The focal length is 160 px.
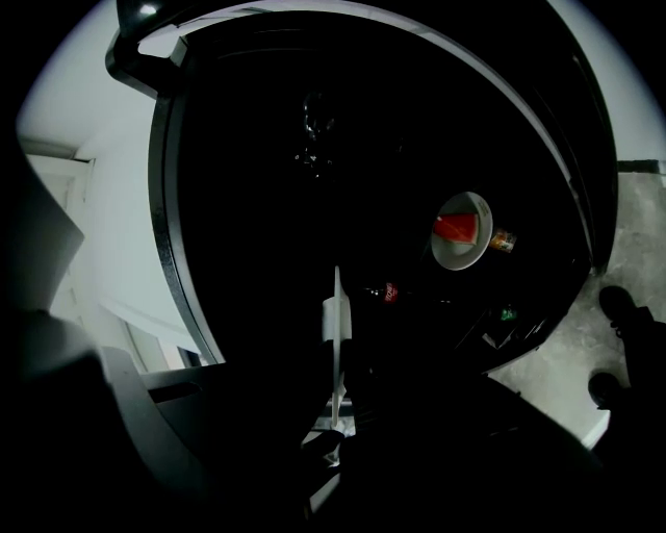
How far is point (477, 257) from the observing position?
0.663ft

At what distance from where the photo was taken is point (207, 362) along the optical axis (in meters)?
0.132

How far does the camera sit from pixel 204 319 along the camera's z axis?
10.3 cm

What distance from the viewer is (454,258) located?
0.256 metres

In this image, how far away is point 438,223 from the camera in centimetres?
23.8

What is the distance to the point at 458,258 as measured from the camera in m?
0.246

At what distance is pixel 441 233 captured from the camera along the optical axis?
0.841 feet

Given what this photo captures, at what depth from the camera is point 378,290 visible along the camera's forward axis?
13.86 inches

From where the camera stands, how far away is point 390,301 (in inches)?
13.60
